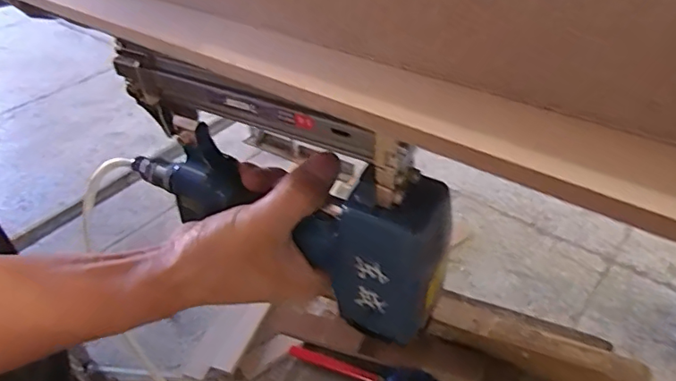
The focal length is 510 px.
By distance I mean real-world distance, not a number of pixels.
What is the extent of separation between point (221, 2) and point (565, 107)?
19.0 cm

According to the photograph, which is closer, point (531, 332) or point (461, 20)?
point (461, 20)

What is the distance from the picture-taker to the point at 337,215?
0.309 meters

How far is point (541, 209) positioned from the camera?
4.896 ft

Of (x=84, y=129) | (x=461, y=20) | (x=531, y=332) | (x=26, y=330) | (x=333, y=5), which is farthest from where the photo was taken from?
(x=84, y=129)

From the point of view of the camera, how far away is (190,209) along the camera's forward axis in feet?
1.187

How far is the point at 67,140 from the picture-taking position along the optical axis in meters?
1.957

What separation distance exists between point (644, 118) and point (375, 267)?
5.99 inches

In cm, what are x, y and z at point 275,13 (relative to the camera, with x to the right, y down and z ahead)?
(-3.1, -8.8, 25.4)

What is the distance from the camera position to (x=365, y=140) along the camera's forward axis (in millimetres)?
254

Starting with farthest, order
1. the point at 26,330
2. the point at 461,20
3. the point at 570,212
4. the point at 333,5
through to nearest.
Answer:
the point at 570,212
the point at 26,330
the point at 333,5
the point at 461,20

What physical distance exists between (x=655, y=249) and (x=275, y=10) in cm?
142.4

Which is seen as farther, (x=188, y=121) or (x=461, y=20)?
(x=188, y=121)

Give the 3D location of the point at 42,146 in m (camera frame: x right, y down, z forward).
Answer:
(-1.122, -0.168, 1.935)

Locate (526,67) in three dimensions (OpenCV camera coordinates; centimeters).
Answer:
(6.9, -4.5, 18.6)

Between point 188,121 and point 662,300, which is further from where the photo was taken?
point 662,300

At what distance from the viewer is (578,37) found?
0.555 ft

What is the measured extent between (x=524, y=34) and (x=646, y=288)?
133.5 centimetres

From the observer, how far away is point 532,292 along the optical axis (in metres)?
1.290

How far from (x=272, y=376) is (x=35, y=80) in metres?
1.898

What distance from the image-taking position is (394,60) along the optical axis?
22.0 centimetres

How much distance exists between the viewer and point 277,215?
1.000ft

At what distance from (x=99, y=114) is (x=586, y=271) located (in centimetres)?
183.8
